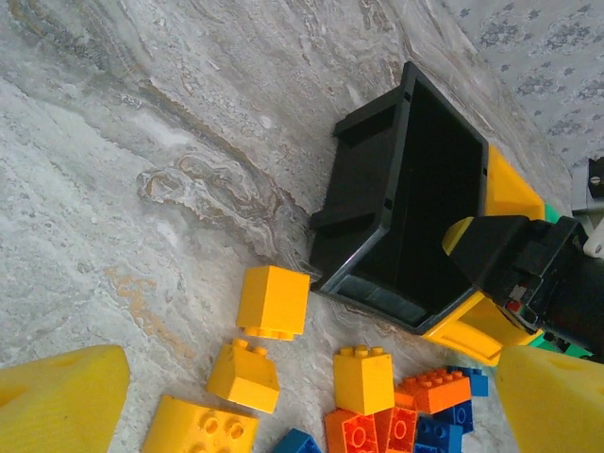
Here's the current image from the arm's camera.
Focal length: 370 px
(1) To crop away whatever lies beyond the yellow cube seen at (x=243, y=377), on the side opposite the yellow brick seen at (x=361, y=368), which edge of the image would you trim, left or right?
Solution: left
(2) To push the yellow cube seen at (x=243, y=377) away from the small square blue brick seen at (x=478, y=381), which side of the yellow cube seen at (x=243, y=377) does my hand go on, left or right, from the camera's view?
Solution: right
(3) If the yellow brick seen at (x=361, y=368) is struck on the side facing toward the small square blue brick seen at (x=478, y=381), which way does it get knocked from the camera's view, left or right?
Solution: left
